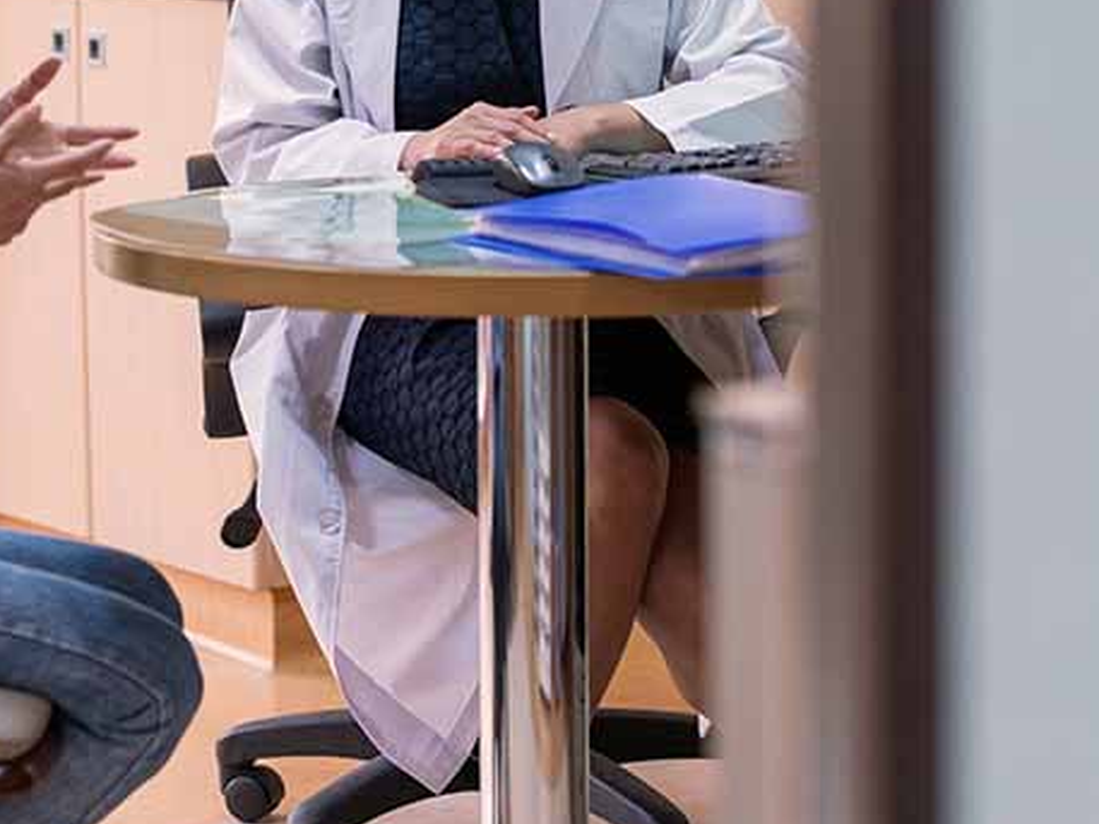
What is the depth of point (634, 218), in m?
1.972
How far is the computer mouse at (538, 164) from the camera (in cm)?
220.1
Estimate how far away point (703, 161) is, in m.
2.301
